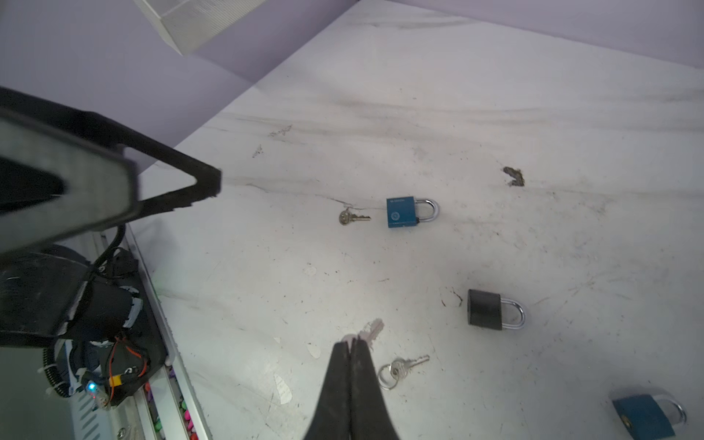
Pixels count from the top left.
**Question:** In OpenGL-style texture coordinates with v = 0 at the bottom of the image, which has the greater v, the small silver key at (348, 217) or the black padlock at (485, 303)?
**Answer:** The small silver key

**Question:** If the black padlock at (485, 303) were knocked directly away from the small silver key at (348, 217), would it slide toward the left or right edge of the picture?
**Answer:** Right

**Question:** If the image were displayed upside down on a monitor, which of the black padlock at (485, 303) or the small blue padlock at (402, 216) would a viewer see further up the screen?
**Answer:** The black padlock

**Question:** After swapping the black padlock at (485, 303) with the small silver key at (348, 217), is the small silver key at (348, 217) on the left or right side of the black padlock at (485, 303), as seen by the camera?
**Answer:** Right

